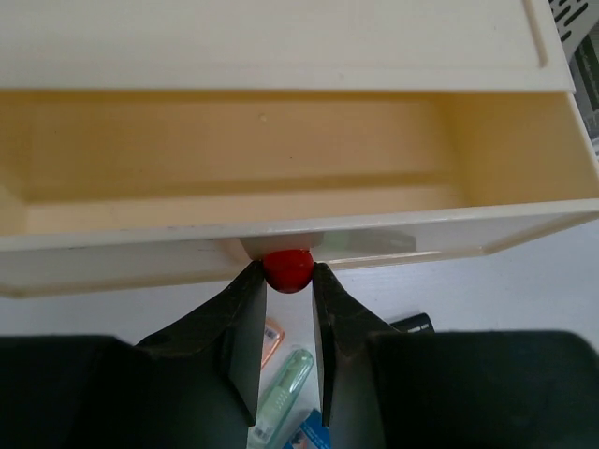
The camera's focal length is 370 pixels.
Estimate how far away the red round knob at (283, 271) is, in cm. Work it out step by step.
Real size ≈ 1.8 cm
Opposite edges: (264, 271), (313, 271)
Size in pixels = 313 - 264 = 49 px
Depth = focal length × real size / size in pixels = 370 × 1.8 / 49 = 13.6 cm
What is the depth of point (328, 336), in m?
0.077
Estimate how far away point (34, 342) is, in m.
0.034
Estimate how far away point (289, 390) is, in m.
0.310
